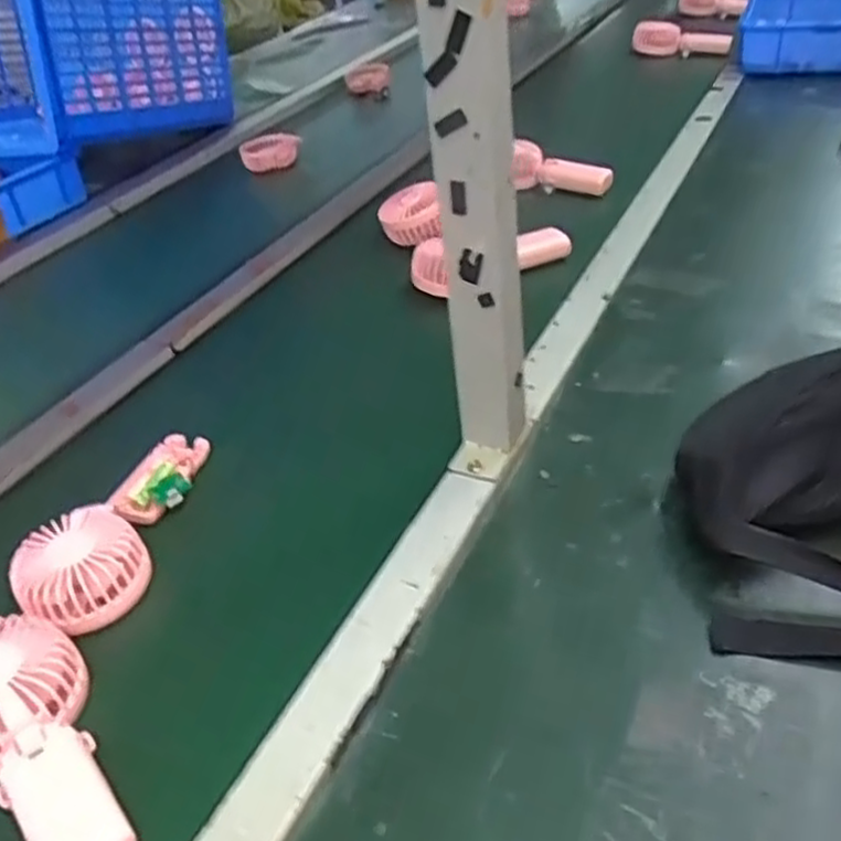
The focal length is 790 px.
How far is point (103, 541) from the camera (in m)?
0.584
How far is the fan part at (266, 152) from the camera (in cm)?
128.3
